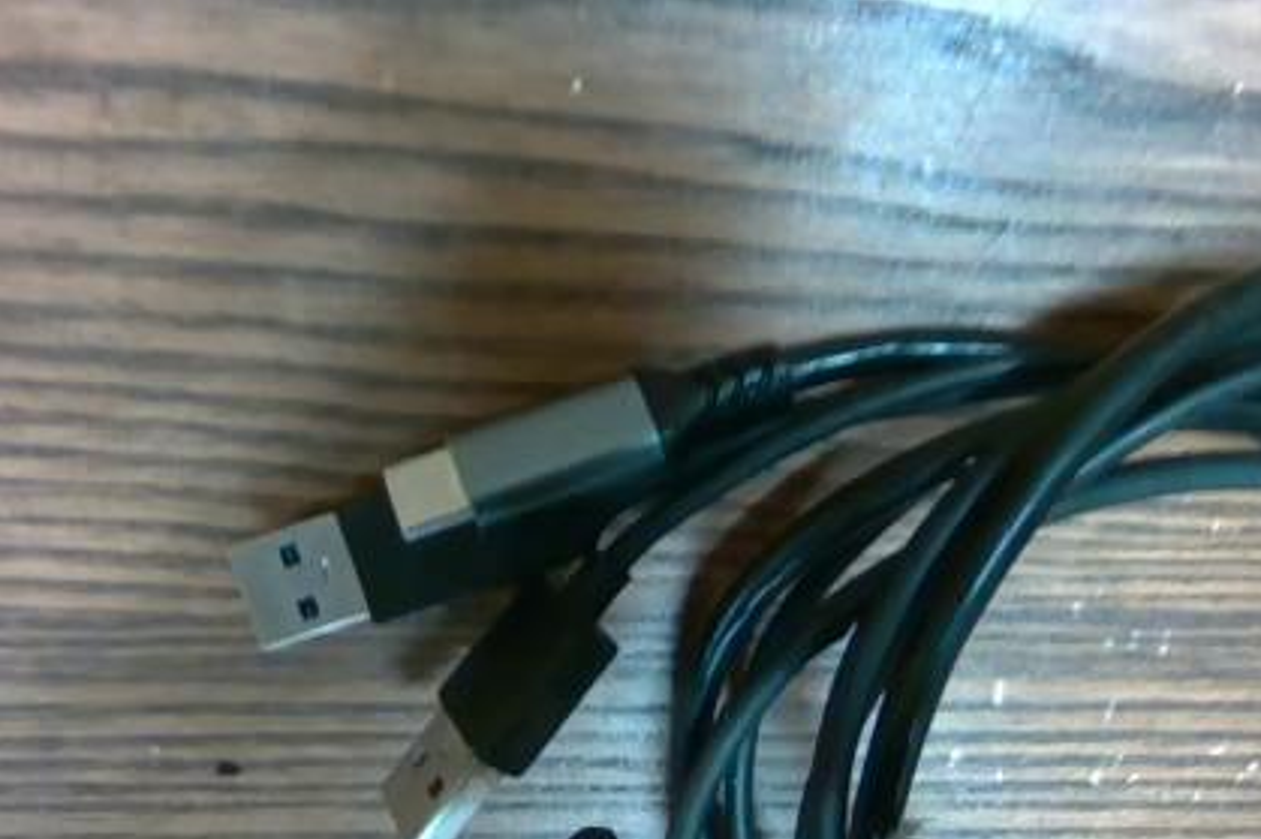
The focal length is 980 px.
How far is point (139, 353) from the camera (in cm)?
10.6
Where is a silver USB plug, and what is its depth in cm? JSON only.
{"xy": [437, 789], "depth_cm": 10.5}
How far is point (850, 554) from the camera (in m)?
0.11
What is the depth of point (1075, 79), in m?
0.10
